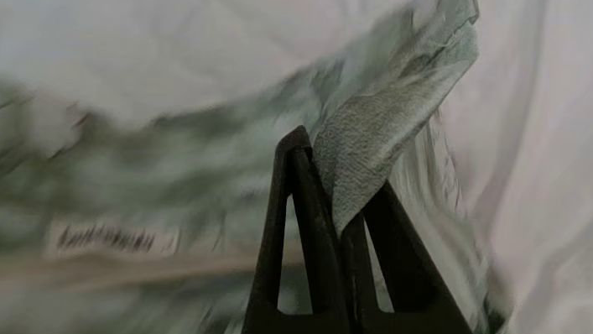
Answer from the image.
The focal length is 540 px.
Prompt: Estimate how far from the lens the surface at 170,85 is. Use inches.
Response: 19.5 inches

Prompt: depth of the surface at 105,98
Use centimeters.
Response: 51.7 centimeters

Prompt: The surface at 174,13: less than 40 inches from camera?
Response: yes

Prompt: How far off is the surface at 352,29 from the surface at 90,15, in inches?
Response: 10.6 inches

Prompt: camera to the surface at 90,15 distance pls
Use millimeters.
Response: 535 millimeters

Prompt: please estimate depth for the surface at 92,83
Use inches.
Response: 20.6 inches

